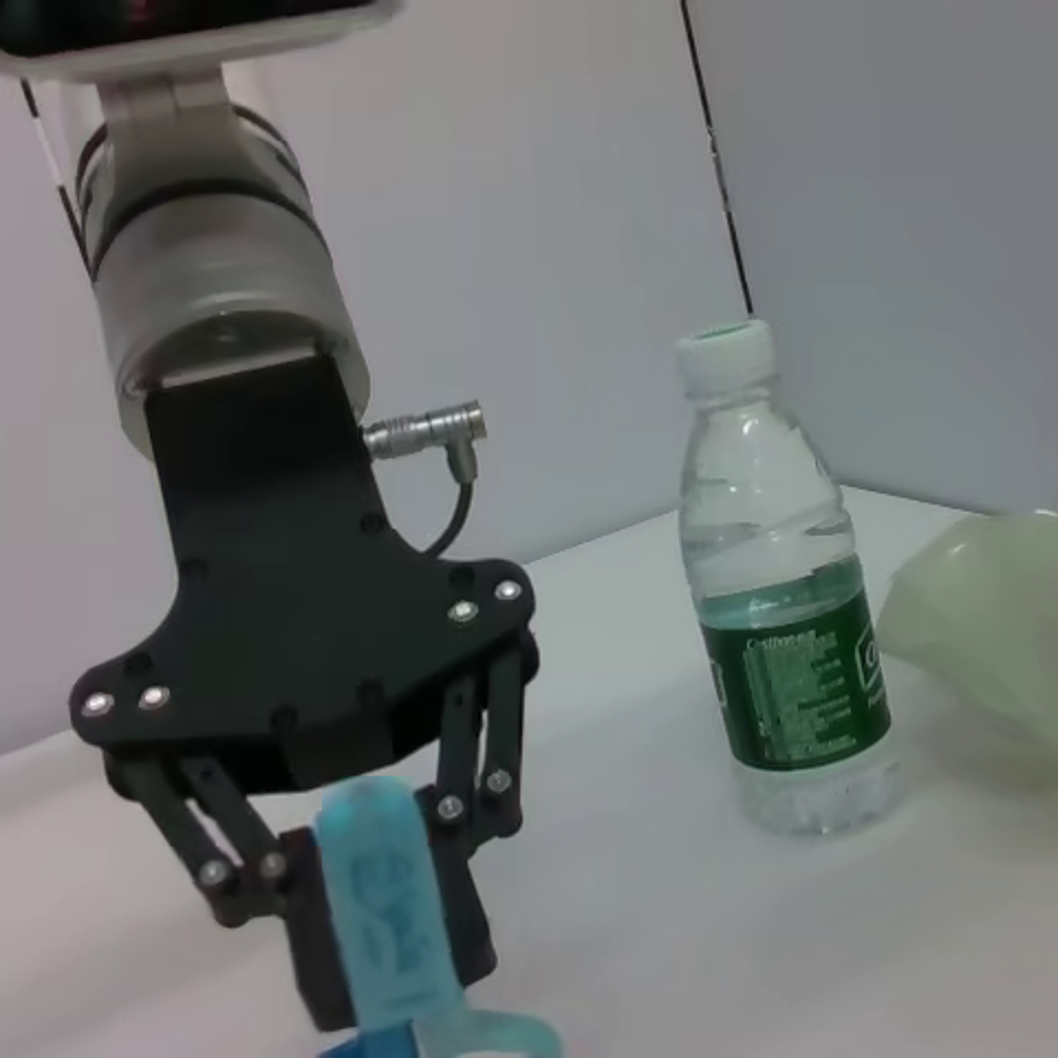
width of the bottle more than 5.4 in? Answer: no
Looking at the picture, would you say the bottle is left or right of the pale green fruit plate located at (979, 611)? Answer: left
